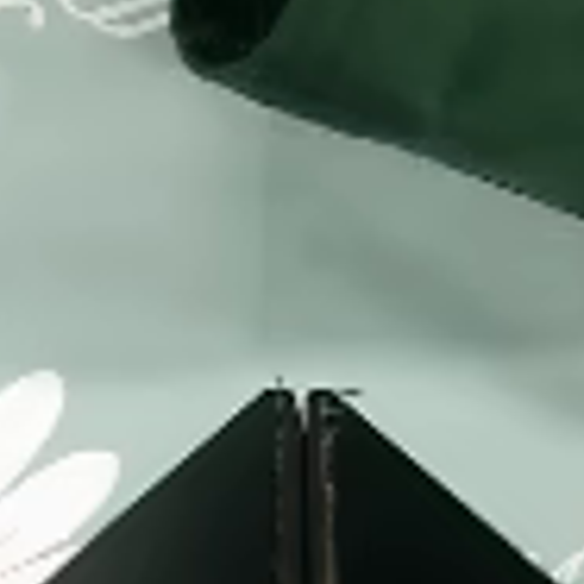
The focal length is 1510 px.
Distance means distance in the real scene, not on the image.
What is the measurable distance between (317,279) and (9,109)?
70 millimetres

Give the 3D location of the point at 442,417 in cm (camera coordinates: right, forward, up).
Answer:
(3.1, 31.6, -2.6)

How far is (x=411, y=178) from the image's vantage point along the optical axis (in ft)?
1.003

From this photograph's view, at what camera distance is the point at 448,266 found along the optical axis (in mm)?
312

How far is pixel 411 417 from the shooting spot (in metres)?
0.313

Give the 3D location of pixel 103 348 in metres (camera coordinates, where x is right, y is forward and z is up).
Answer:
(-0.035, 0.281, -0.010)

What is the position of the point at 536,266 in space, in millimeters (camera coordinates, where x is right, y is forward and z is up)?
(52, 322, 5)

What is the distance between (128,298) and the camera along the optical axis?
0.924ft

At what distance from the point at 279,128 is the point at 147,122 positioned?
0.027 meters

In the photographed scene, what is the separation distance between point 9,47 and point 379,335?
9.5cm

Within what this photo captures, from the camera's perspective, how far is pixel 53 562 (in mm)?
282

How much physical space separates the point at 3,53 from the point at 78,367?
0.059 m

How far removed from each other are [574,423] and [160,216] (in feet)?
0.356

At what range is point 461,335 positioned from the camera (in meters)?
0.316

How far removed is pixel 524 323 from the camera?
1.058ft

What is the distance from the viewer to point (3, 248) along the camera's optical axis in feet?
0.886

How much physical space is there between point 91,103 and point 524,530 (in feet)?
0.441

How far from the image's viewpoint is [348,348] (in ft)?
0.997
